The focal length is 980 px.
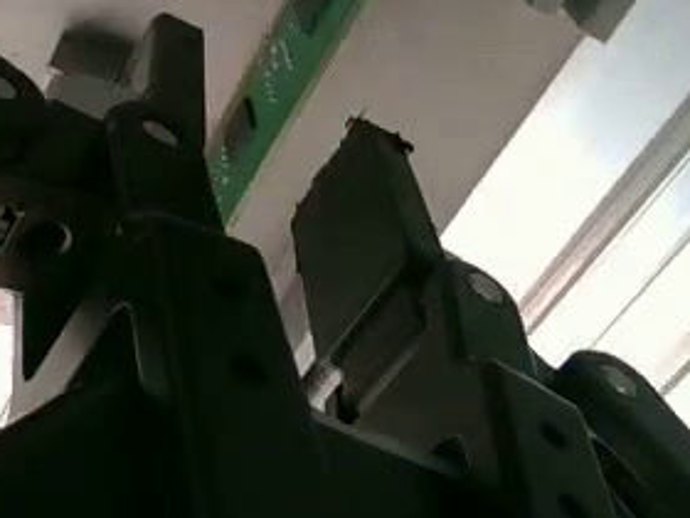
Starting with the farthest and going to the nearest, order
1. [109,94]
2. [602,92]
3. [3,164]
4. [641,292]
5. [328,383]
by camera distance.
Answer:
1. [641,292]
2. [602,92]
3. [109,94]
4. [328,383]
5. [3,164]

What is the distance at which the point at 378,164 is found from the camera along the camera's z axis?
146 millimetres

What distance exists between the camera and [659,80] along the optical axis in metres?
0.204

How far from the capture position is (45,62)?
181 mm

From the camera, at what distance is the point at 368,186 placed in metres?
0.144

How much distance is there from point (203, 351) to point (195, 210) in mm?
28

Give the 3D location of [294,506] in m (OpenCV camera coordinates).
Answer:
(-0.004, 0.018, 0.074)

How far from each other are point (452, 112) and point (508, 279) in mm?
51

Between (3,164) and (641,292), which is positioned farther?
(641,292)

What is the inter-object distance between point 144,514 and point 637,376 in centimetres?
7.6

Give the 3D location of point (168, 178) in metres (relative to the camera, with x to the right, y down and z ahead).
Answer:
(-0.020, -0.009, 0.111)

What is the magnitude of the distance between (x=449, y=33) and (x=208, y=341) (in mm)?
117

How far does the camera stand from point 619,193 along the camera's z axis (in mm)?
220

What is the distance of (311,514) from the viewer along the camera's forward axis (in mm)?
75

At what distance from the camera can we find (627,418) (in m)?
0.121

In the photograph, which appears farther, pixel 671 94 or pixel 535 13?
pixel 671 94

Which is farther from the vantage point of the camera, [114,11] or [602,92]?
[602,92]

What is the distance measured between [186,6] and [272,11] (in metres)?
0.016

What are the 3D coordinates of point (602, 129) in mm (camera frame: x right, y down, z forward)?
(53, -27, 210)

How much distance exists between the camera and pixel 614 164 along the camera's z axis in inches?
8.47

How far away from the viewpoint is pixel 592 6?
162 mm

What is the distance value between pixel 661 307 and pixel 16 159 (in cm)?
17.3

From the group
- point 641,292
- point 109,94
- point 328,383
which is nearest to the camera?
point 328,383
